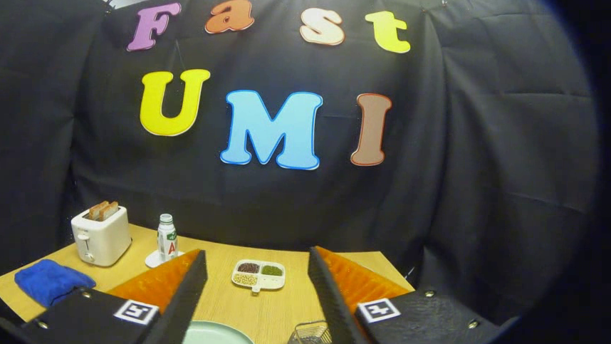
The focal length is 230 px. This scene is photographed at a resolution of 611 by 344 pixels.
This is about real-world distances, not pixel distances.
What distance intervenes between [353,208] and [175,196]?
0.70m

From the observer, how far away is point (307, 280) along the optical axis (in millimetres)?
662

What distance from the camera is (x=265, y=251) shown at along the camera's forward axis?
0.84 metres

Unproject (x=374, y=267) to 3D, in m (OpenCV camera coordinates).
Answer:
(0.269, 0.392, 0.762)

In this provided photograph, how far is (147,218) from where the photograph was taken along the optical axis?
2.677 ft

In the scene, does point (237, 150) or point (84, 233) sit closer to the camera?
point (84, 233)

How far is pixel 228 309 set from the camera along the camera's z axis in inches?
18.18

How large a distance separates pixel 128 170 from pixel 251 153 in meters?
0.56

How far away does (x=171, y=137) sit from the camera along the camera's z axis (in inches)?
31.36

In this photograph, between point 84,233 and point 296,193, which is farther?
point 296,193

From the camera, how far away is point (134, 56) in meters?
0.75

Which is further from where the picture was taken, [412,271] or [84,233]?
[412,271]

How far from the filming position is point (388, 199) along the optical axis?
88.3 cm

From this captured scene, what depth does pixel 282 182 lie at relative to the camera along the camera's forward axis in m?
0.84

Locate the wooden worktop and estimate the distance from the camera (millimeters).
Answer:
(248, 313), 465 millimeters

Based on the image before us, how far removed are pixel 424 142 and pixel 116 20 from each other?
68.03 inches

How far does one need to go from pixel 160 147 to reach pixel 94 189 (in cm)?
49.2

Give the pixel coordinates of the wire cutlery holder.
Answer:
[310,342]

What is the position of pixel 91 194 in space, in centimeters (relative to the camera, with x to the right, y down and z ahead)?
(-103.6, 14.7, 78.9)
